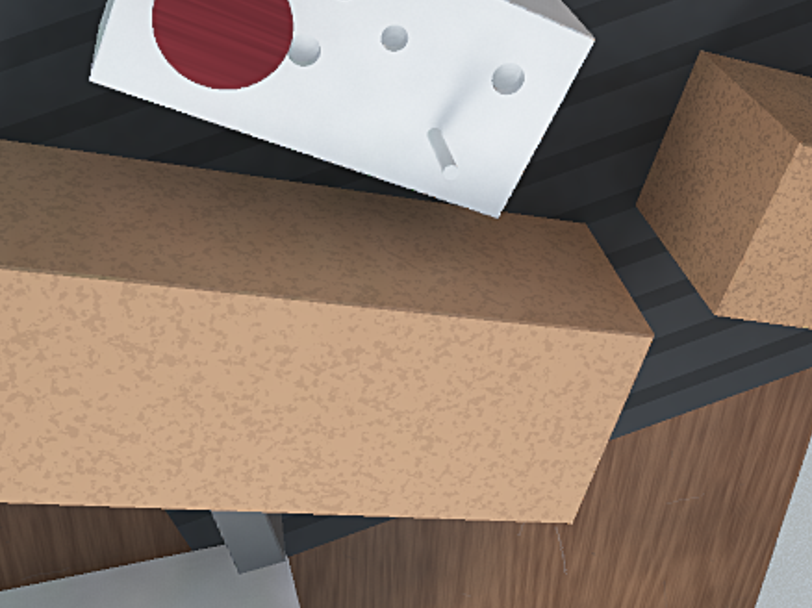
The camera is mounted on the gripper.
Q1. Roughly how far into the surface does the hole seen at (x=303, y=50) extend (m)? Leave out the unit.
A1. 0.004

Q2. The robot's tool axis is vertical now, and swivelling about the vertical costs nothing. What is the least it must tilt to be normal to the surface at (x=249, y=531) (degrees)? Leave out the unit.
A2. 0

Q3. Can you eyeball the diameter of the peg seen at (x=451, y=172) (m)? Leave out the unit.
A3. 0.005

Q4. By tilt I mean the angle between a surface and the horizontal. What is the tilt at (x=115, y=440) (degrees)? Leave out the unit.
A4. 0

